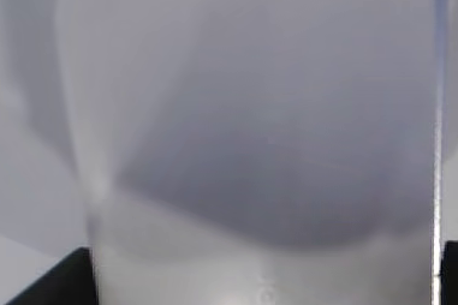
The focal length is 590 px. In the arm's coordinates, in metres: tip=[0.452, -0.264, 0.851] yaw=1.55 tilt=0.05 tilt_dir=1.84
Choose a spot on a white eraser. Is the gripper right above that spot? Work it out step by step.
White eraser: pixel (253, 168)
Spot straight below the gripper: (272, 282)
Offset right in the image ≈ -0.004 m
Offset up in the image ≈ 0.029 m
Image right, in the arm's axes = (cos(yaw), sin(yaw)) = (cos(1.55), sin(1.55)) = (0.021, 1.000)
Image up, in the arm's axes = (-sin(yaw), cos(yaw)) = (-1.000, 0.021)
Move = offset right * image right + offset up * image up = -0.004 * (0.021, 1.000) + 0.029 * (-1.000, 0.021) = (-0.029, -0.003) m
Target = tip + move = (0.452, -0.264) + (-0.029, -0.003) = (0.423, -0.267) m
Distance to move = sqrt((-0.029)^2 + (-0.003)^2) = 0.029 m
Lined up (within 0.02 m)? 0.029 >= 0.02, so no
